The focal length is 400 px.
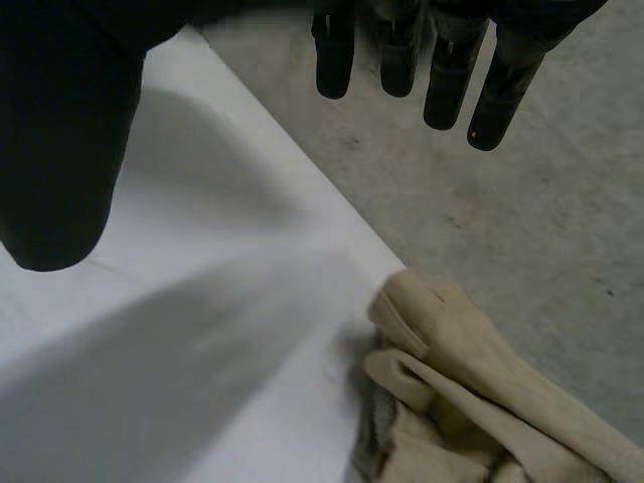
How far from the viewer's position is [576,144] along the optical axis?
557 millimetres

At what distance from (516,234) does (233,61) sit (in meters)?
0.563

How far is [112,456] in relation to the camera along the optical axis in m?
0.176

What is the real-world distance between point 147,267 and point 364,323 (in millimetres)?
241

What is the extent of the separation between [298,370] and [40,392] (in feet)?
0.556

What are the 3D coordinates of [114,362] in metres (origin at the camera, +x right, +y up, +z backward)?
(-0.106, -0.065, -0.205)

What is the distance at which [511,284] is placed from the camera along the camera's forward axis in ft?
2.061

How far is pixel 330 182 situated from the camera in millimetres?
692

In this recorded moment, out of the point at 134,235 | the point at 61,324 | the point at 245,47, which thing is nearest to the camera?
the point at 61,324

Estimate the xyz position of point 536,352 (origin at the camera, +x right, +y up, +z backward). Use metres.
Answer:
(0.354, -0.185, -0.637)

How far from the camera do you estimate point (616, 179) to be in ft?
1.803

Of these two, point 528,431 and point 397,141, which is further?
point 397,141

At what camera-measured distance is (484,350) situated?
257 millimetres

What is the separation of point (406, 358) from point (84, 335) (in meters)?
0.190

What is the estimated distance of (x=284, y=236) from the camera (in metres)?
0.424

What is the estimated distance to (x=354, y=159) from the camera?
67.3cm

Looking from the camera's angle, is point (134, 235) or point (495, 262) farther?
point (495, 262)

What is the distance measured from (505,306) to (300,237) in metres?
0.390

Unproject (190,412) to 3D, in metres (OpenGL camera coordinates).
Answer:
(-0.070, -0.096, -0.217)

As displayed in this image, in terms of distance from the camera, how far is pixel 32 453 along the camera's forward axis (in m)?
0.157

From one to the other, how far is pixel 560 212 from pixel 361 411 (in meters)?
0.452

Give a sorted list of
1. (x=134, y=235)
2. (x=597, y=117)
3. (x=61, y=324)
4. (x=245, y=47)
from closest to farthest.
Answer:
1. (x=61, y=324)
2. (x=134, y=235)
3. (x=597, y=117)
4. (x=245, y=47)
